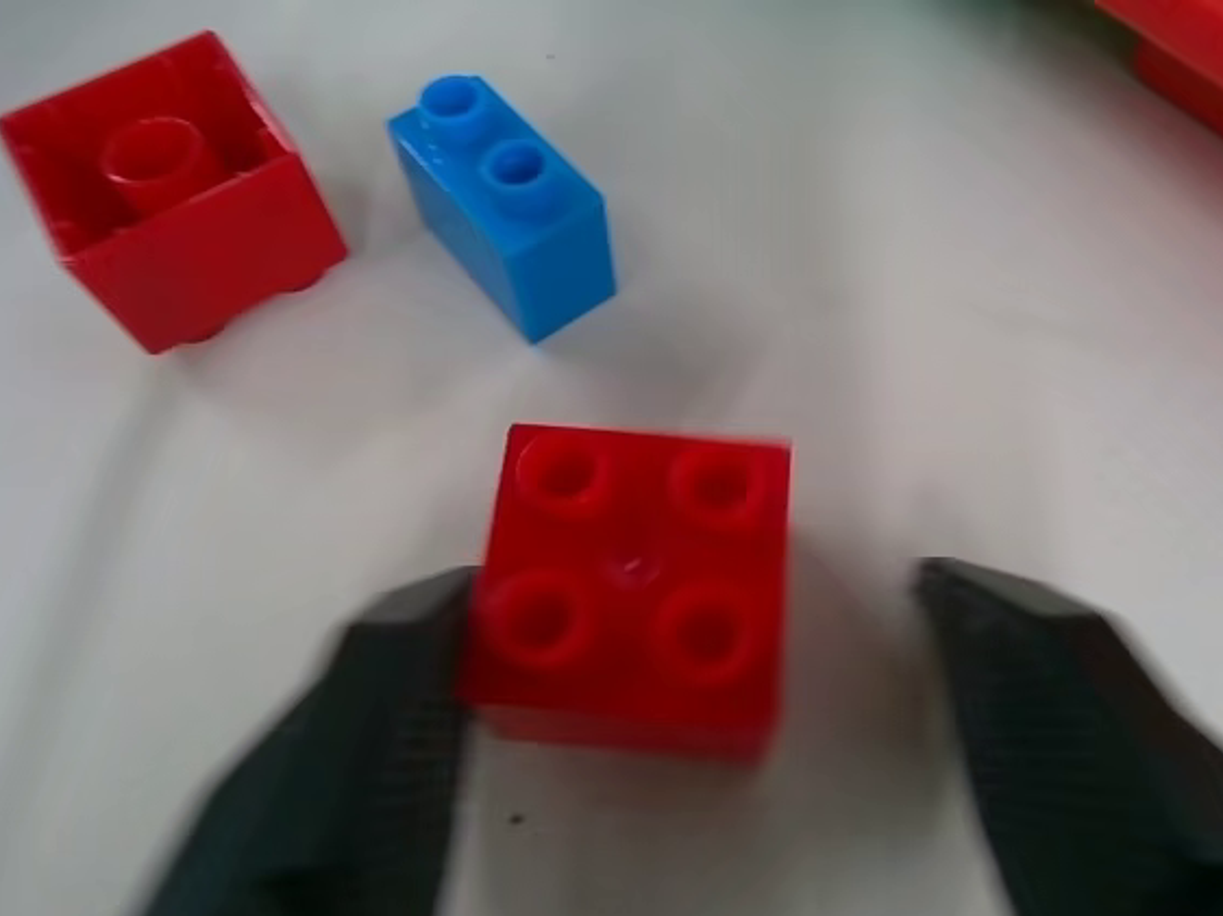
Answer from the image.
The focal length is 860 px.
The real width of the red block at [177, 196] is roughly 0.033 m.
